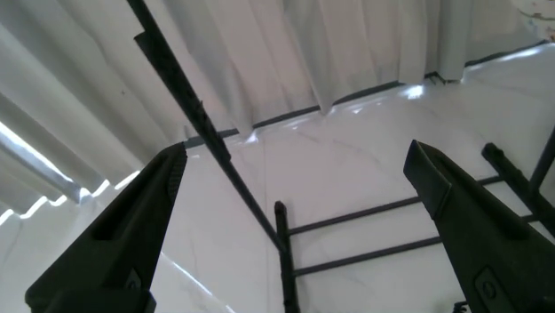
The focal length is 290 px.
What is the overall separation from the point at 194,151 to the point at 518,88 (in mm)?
1385

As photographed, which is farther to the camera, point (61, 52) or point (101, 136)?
point (101, 136)

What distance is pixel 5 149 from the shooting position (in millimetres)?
1257

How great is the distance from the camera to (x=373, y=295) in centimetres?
74.7

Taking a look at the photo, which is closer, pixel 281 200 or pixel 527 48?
pixel 281 200

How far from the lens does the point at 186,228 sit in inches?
43.51

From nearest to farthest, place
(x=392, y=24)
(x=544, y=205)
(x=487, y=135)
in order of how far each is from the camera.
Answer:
(x=544, y=205) → (x=487, y=135) → (x=392, y=24)

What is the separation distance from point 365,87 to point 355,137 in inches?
11.24

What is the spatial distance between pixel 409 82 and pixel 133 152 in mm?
1299

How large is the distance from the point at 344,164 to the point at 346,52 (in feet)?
1.599

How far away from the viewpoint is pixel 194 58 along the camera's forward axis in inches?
44.50

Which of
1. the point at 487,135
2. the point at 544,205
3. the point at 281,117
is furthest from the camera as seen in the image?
the point at 281,117

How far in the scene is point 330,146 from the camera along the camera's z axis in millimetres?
1174

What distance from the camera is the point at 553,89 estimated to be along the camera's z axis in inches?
40.59

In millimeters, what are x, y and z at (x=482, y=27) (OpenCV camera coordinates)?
(806, -509, 1130)

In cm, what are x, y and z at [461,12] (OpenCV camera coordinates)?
(65.8, -51.4, 102.9)

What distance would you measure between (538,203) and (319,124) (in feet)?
2.548

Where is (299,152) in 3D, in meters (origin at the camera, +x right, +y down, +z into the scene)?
(0.092, -0.015, 1.205)

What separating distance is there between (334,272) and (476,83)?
0.965m

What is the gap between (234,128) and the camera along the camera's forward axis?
4.534 feet

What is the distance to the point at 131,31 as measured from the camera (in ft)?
3.511

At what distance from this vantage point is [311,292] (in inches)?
31.54

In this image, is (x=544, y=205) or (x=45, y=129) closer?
(x=544, y=205)
